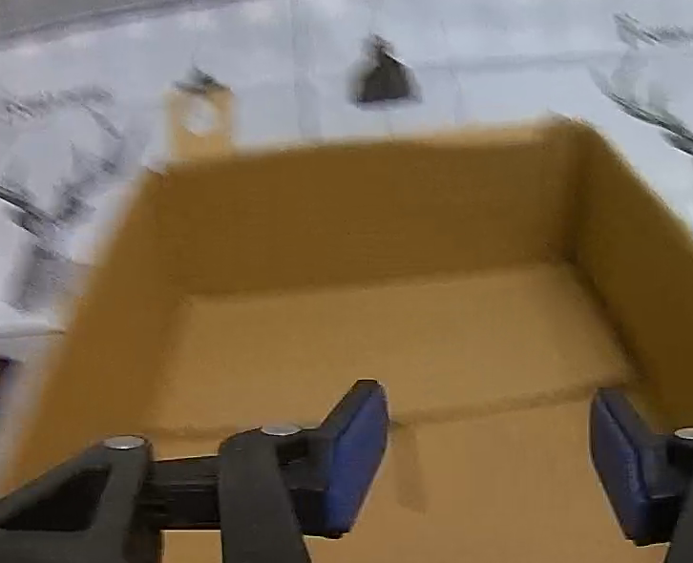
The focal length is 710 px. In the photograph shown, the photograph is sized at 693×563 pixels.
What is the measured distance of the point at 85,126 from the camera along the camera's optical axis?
2.107ft

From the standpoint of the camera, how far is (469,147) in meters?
0.426

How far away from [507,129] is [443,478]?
0.708ft

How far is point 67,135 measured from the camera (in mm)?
644

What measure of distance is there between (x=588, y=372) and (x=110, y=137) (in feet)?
1.585

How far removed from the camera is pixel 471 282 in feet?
1.527

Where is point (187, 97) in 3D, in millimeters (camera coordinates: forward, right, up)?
(636, -151, 165)

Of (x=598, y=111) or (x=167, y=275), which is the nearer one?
(x=167, y=275)

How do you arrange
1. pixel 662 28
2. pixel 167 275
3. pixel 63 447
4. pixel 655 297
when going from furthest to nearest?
pixel 662 28
pixel 167 275
pixel 655 297
pixel 63 447

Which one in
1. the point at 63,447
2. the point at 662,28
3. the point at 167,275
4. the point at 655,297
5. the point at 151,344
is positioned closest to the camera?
the point at 63,447

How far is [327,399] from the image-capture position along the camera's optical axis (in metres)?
0.391

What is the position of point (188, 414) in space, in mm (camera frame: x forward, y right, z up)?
(399, -92, -76)

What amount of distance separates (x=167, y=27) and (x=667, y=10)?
0.482m

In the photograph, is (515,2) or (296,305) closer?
(296,305)

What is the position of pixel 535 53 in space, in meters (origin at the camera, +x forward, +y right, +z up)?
(0.615, 0.169, 0.209)

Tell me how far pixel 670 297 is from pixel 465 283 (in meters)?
0.169

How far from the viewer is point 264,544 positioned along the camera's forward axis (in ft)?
0.241

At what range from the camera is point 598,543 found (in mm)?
277

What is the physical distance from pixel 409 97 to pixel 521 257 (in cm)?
22.0

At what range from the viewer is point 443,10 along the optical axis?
2.025ft

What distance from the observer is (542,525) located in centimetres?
29.4

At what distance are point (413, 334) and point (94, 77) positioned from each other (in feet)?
1.388

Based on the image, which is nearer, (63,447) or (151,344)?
(63,447)
